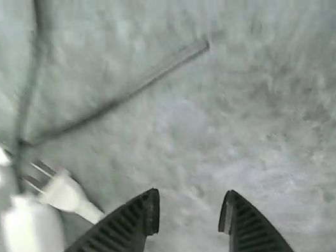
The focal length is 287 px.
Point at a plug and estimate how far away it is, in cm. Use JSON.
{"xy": [69, 193], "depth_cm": 17.7}
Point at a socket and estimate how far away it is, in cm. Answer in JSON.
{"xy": [27, 245], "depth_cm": 16.6}
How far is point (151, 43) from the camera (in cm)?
15.2
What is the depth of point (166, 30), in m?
0.150
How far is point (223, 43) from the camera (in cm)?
15.1
